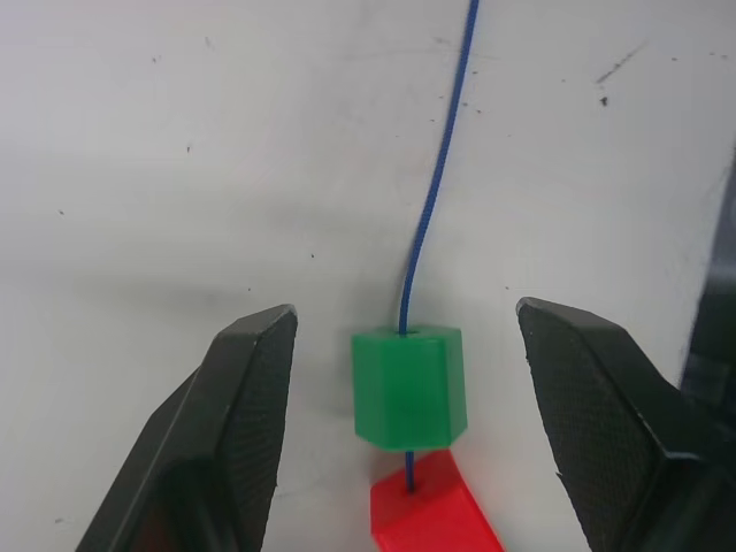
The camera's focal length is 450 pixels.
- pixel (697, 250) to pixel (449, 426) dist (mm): 103
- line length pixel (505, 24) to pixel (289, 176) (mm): 86
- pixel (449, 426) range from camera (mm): 114
